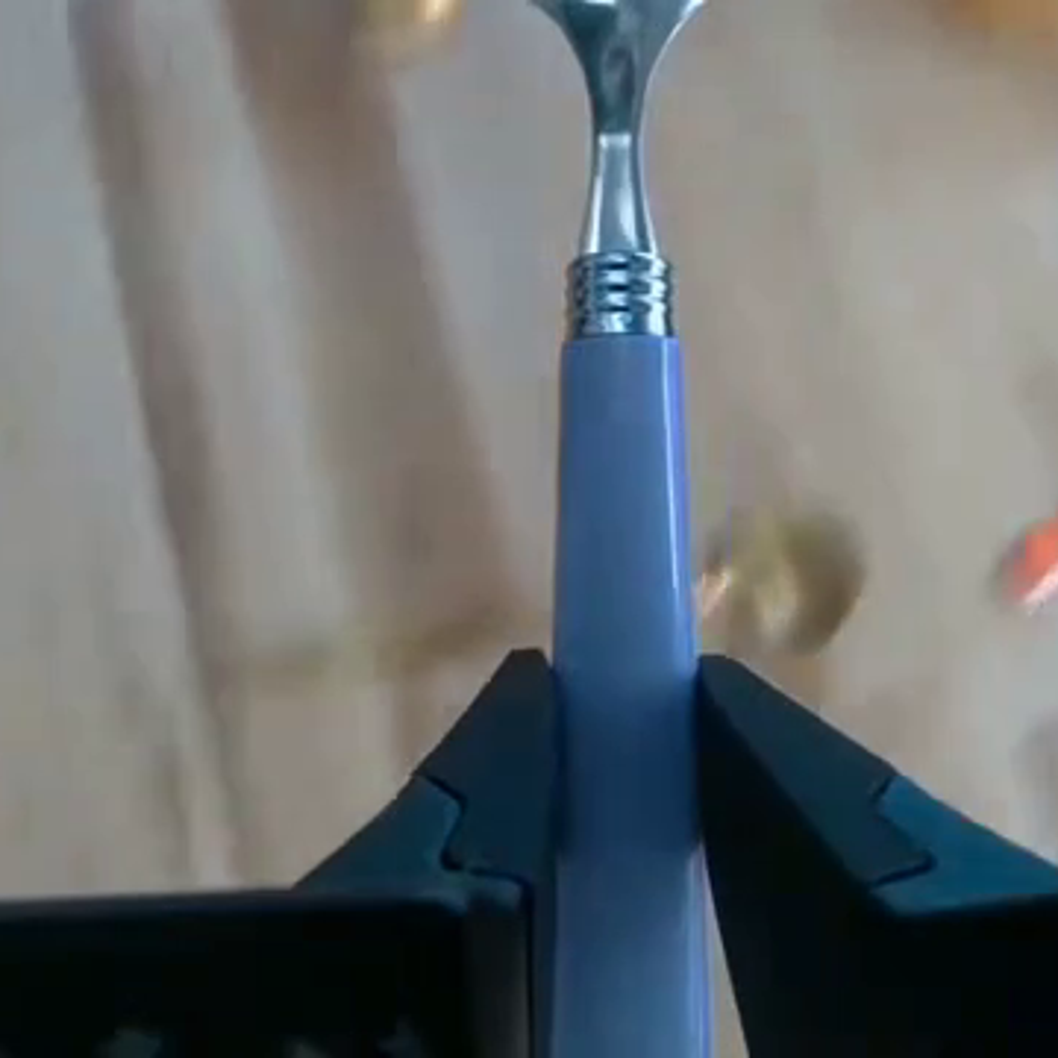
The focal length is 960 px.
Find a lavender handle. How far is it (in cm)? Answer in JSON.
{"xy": [633, 883], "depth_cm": 9.0}
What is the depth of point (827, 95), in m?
0.31
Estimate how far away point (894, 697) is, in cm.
27.5
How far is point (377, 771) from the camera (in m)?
0.25
